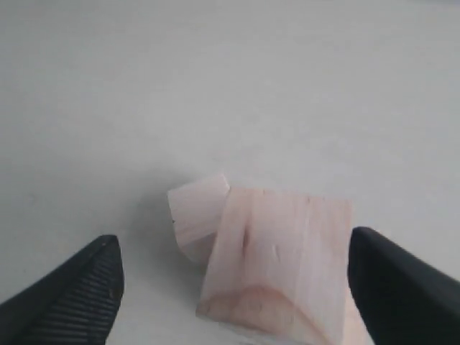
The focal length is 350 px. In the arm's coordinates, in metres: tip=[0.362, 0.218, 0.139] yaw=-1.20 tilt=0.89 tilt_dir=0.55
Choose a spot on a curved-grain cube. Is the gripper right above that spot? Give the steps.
Curved-grain cube: pixel (277, 259)
Where the gripper would land: (247, 277)
Offset right in the image ≈ 0.013 m
Offset up in the image ≈ 0.007 m
Image right, in the arm's axes = (cos(yaw), sin(yaw)) = (cos(-1.20), sin(-1.20)) = (0.362, -0.932)
Image up, in the arm's axes = (-sin(yaw), cos(yaw)) = (0.932, 0.362)
Move = offset right * image right + offset up * image up = 0.013 * (0.362, -0.932) + 0.007 * (0.932, 0.362) = (0.011, -0.010) m
New position = tip + move = (0.362, 0.218) + (0.011, -0.010) = (0.373, 0.208) m
Distance to move = sqrt(0.011^2 + (-0.010)^2) = 0.015 m
Lined up (within 0.02 m)? 0.015 < 0.02, so yes
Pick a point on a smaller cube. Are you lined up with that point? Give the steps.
Smaller cube: pixel (195, 212)
Where the gripper would land: (247, 277)
Offset right in the image ≈ -0.052 m
Offset up in the image ≈ 0.066 m
Image right, in the arm's axes = (cos(yaw), sin(yaw)) = (cos(-1.20), sin(-1.20)) = (0.362, -0.932)
Image up, in the arm's axes = (-sin(yaw), cos(yaw)) = (0.932, 0.362)
Move = offset right * image right + offset up * image up = -0.052 * (0.362, -0.932) + 0.066 * (0.932, 0.362) = (0.043, 0.072) m
New position = tip + move = (0.362, 0.218) + (0.043, 0.072) = (0.405, 0.290) m
Distance to move = sqrt(0.043^2 + 0.072^2) = 0.084 m
Lined up (within 0.02 m)? 0.084 >= 0.02, so no
